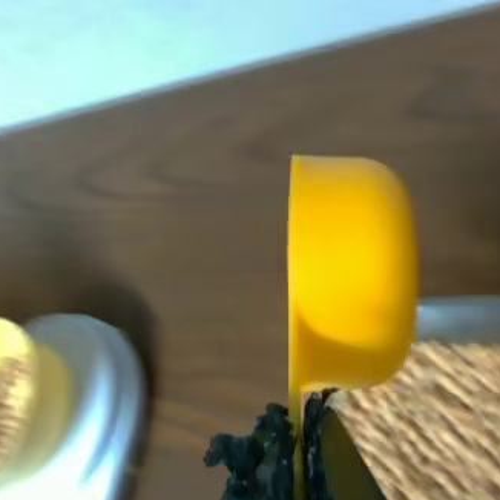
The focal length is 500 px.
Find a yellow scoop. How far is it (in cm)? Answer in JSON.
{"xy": [351, 221], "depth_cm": 10.9}
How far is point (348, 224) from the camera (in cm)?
10.8
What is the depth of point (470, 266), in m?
0.308
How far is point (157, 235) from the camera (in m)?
0.431
